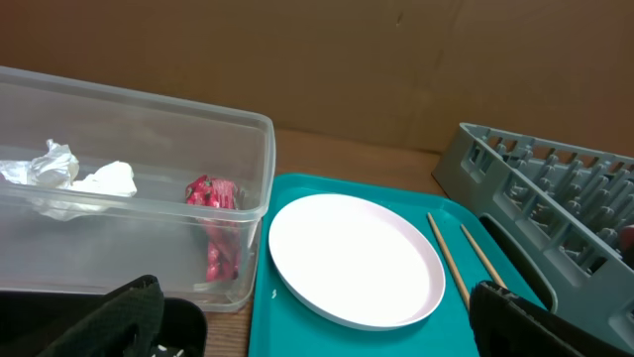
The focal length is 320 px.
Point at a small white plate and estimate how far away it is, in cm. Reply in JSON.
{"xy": [358, 261], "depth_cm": 34.3}
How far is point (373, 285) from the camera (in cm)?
32.0
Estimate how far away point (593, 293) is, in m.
0.305
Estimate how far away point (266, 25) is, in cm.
51.7
